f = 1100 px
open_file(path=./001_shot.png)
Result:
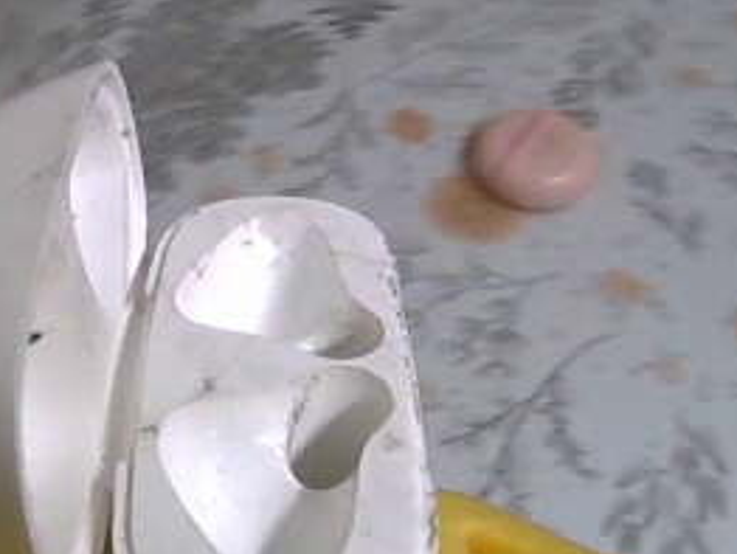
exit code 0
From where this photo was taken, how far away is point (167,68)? 0.512m or so.
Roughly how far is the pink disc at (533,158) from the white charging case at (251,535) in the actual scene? Around 0.395m.
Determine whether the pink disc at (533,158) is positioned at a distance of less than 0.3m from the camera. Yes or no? no
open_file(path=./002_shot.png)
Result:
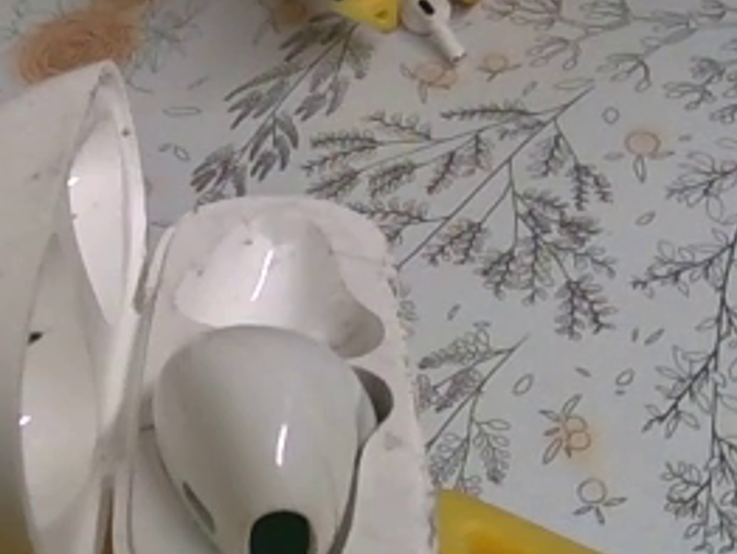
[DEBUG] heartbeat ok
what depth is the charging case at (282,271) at Estimated at 0.092m.
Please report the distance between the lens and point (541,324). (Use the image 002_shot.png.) Around 0.283m.
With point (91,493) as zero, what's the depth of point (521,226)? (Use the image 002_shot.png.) 0.236m more distance.
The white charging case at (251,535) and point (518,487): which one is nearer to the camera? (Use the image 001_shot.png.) The white charging case at (251,535).
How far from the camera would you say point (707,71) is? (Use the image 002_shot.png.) About 0.331m from the camera.
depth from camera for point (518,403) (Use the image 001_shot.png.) About 0.399m.
